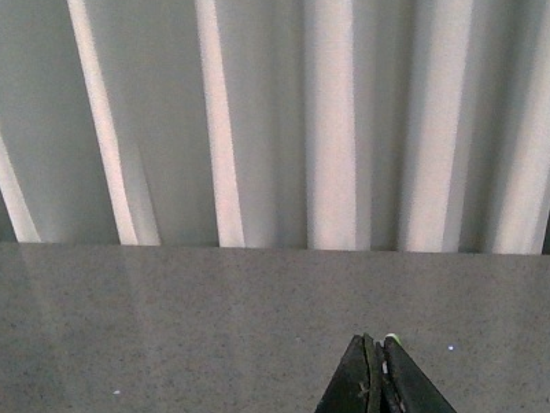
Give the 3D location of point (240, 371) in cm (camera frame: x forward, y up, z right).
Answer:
(47.1, -14.3, -2.9)

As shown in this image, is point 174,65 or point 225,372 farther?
point 174,65

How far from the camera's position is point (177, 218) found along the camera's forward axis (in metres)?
0.69

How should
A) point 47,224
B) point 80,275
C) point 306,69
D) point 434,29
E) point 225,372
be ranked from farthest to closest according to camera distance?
point 47,224 → point 80,275 → point 306,69 → point 434,29 → point 225,372

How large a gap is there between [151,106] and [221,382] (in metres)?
0.32

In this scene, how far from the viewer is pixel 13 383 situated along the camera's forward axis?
0.47 m

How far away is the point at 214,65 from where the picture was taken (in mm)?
553

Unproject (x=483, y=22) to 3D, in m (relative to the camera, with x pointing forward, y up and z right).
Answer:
(0.518, 0.177, 0.201)

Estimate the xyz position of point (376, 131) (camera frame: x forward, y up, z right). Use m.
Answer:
(0.601, 0.083, 0.113)

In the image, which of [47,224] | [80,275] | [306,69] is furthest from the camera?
[47,224]

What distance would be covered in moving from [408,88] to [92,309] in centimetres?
40.2

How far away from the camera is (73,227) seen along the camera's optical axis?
0.71m

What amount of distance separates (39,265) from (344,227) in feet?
1.17

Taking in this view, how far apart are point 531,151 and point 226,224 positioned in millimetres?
350

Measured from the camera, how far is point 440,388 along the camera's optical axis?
43.6 centimetres

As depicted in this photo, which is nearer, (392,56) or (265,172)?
(392,56)

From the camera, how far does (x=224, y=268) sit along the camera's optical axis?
625 millimetres

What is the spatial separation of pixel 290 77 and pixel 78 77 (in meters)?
0.24

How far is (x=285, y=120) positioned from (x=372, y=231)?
169 millimetres

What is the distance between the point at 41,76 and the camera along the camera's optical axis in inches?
24.26

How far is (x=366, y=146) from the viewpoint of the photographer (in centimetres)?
59.0

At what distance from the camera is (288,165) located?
0.65 m

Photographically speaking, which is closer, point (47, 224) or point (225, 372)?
point (225, 372)
